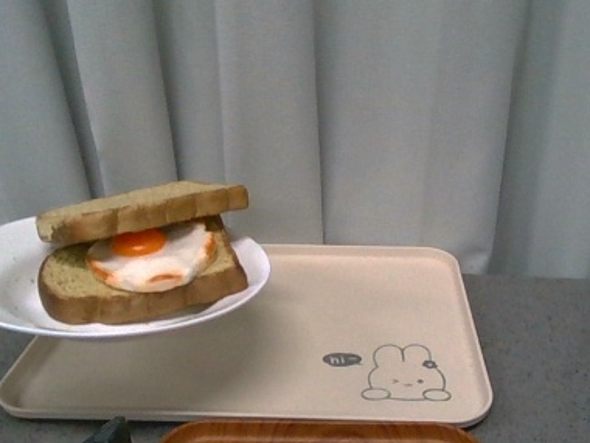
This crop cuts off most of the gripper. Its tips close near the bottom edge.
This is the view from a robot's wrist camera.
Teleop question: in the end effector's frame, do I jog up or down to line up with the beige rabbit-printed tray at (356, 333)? down
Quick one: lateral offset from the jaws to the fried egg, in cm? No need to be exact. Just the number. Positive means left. 12
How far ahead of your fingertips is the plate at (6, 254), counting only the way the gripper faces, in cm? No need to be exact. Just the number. 34
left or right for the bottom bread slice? left
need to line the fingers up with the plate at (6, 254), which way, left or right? left
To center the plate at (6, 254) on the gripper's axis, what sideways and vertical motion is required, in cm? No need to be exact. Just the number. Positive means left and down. (25, 14)
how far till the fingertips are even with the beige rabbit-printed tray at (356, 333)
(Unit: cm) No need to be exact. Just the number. 38
